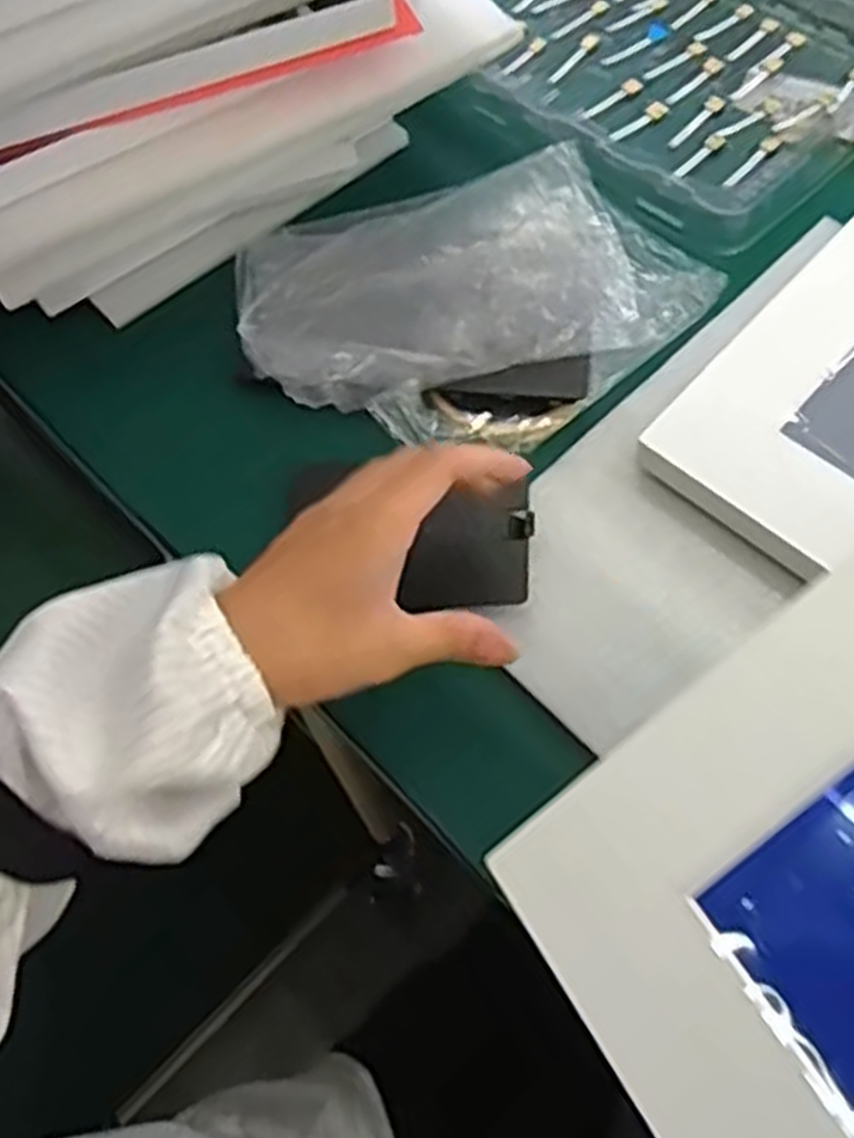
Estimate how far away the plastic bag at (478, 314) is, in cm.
54.1
